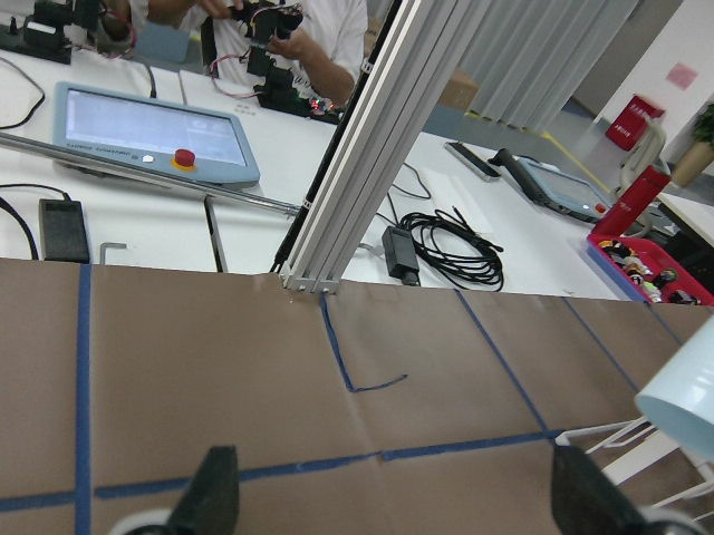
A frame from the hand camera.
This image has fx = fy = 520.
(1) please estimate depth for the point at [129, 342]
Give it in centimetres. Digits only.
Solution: 47.0
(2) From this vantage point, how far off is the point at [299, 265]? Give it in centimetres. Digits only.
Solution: 57.5
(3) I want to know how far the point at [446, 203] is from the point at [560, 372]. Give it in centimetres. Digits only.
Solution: 51.5
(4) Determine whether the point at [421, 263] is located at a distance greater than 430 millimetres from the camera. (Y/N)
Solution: Y
